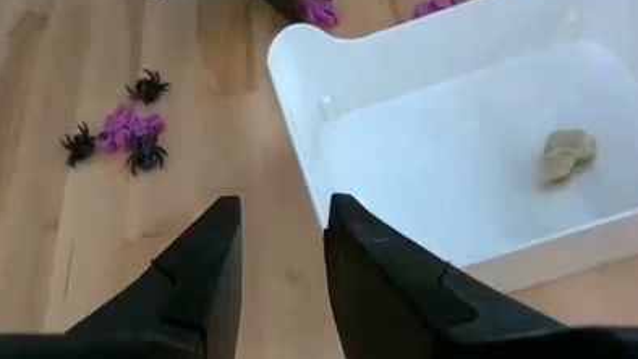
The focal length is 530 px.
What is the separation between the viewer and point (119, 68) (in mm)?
371

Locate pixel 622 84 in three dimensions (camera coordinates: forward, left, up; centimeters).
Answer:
(30.3, -16.0, 5.1)

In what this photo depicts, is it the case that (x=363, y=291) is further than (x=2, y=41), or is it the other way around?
(x=2, y=41)

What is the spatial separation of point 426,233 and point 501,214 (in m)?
0.037

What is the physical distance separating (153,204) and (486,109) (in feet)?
0.656

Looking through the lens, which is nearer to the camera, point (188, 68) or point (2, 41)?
point (188, 68)

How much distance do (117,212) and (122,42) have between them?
14.9 cm

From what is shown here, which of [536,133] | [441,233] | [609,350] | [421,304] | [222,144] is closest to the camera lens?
[609,350]

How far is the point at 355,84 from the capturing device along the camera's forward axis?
300 mm

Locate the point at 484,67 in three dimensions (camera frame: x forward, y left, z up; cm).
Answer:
(31.9, -9.5, 6.6)

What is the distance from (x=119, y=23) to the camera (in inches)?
15.60

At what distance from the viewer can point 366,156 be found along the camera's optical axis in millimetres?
303

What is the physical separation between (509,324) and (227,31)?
34.4 cm

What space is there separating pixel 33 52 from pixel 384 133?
293 mm

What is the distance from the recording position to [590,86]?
1.002 ft

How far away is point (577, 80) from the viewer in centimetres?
30.8

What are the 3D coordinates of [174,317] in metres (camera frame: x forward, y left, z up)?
(0.060, 0.017, -0.016)

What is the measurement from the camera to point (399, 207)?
11.26 inches

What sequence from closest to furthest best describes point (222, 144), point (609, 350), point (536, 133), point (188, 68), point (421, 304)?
point (609, 350) → point (421, 304) → point (536, 133) → point (222, 144) → point (188, 68)

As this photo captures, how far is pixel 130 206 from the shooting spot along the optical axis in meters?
0.311

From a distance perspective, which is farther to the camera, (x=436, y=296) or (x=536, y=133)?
(x=536, y=133)

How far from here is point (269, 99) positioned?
337mm

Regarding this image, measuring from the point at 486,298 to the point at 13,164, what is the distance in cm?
35.6
